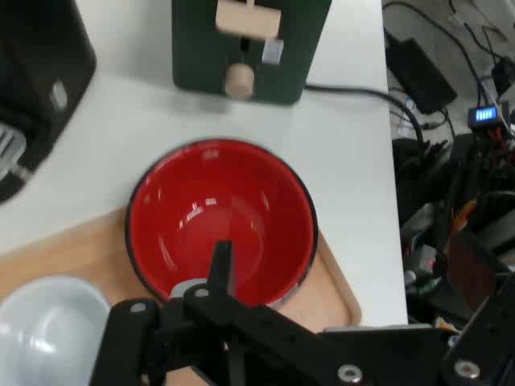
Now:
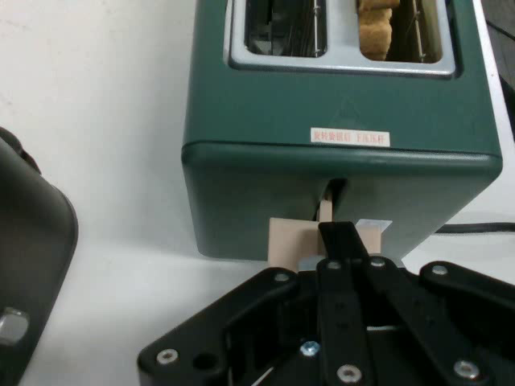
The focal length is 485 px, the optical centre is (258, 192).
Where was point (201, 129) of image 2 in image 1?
out of view
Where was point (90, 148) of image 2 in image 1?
[106, 19]
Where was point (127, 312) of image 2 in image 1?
[125, 113]
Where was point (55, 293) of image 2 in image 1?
[81, 95]
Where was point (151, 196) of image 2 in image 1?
[144, 51]
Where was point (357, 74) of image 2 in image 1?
out of view
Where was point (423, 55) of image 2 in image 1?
out of view
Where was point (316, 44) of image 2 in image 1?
out of view
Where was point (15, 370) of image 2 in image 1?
[55, 129]
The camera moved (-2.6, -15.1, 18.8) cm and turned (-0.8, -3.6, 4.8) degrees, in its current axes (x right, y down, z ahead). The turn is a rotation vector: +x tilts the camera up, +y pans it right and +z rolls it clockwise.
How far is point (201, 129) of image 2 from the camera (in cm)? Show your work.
Match in image 1: out of view, so can't triangulate
Estimated depth ≈ 18.7 cm
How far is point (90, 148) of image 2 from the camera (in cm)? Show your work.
Match in image 1: (106, 19)
Lens distortion: small
Without the rotation = (106, 19) rotated by (0.8, 3.6, -4.8) degrees = (124, 27)
Shift in y = 27 - 148 = -121 px
Pixels from centre = 27 - 192 = -165 px
Depth = (focal length · move down - pixels from centre · move ahead) / shift = (485 · (-15.1) - (-165) · 18.8) / (-121) = (-7323.5 - (-3102)) / (-121) = -4221.5 / (-121) = 34.9 cm
